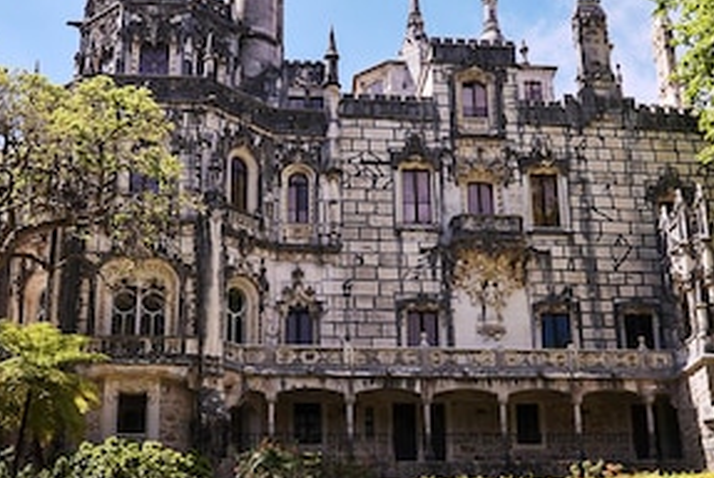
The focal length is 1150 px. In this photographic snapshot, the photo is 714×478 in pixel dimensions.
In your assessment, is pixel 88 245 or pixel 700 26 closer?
pixel 700 26

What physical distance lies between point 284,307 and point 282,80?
479 inches

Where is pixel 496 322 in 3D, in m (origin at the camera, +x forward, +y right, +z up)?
(38.32, 4.67, -2.80)

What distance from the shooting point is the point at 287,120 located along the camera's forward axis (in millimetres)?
40286

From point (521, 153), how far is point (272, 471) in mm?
16697

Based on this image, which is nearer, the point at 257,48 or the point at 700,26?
the point at 700,26

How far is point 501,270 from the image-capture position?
3896cm

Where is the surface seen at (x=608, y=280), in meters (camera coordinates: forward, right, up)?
(39.02, 8.60, -1.41)

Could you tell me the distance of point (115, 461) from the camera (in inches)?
1129

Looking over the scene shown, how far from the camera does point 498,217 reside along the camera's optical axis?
39105mm

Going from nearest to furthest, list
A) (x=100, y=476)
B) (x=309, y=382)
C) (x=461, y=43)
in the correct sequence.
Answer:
(x=100, y=476) < (x=309, y=382) < (x=461, y=43)

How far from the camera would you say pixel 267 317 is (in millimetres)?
37497

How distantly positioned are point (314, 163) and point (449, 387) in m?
9.42

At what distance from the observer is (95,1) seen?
41.3m

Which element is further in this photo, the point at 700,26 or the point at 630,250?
the point at 630,250

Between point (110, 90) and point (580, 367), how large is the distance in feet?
54.7

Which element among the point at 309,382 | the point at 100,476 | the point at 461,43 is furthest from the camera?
the point at 461,43

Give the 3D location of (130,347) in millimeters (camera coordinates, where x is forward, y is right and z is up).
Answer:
(34168, -6682, -3210)

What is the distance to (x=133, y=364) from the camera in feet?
110

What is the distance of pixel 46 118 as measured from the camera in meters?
30.0

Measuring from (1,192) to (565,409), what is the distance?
18941 millimetres

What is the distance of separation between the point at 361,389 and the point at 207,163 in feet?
29.1

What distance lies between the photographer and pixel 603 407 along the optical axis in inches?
1472
